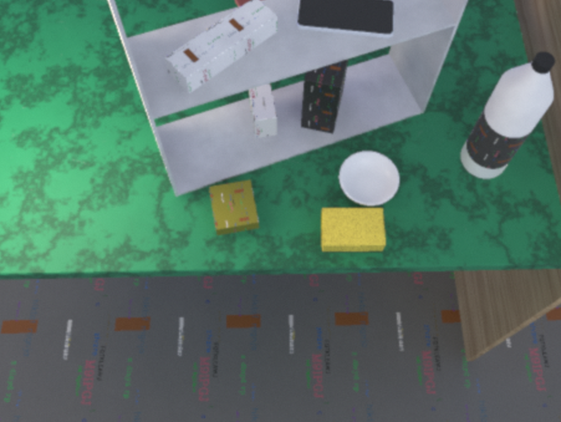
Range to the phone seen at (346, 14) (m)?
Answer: That's 0.977 m.
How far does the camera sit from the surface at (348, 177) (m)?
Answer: Roughly 1.166 m.
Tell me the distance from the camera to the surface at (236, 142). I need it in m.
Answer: Estimated at 1.195 m.
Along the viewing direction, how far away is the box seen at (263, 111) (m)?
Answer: 1.148 m, roughly.
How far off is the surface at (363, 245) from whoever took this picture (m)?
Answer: It's about 1.083 m away.
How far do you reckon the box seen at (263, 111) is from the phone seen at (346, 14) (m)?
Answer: Looks like 0.253 m.
